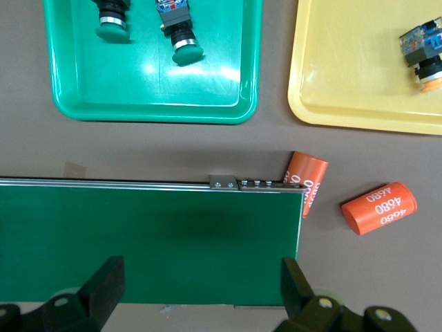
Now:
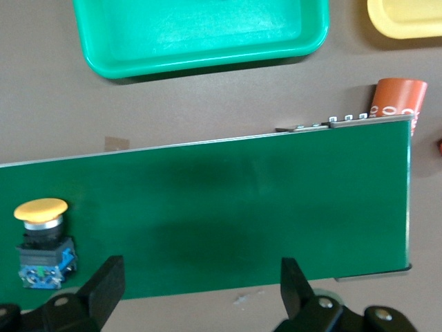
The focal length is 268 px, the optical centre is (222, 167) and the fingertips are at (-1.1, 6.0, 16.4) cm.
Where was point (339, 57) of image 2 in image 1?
[268, 126]
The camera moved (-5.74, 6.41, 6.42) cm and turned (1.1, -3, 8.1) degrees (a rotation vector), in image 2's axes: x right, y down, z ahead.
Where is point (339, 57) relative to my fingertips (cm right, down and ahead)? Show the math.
Match in image 1: (268, 126)
Lens distortion: small
Without the rotation = (268, 126) rotated by (-1.1, 3, -8.1) degrees = (276, 124)
Parallax in y = 124 - 57 = 67 px
Pixels from centre = 124 - 167 = -43 px
Depth = (focal length * move down - pixels from centre * move ahead) / parallax = (268 * 6.41 - (-43) * 6.42) / 67 = (1717.88 - (-276.06)) / 67 = 1993.94 / 67 = 29.8 cm
Right of the camera = (x - centre x) * depth / focal length = (339 - 222) * 29.8 / 268 = 13.0 cm
Down from the camera = (y - centre y) * depth / focal length = (57 - 167) * 29.8 / 268 = -12.2 cm
From the fingertips = (right, down, depth) - fingertips = (13.0, -12.2, 29.8) - (-1.1, 6.0, 16.4) = (14.1, -18.2, 13.4) cm
Between the fingers? no
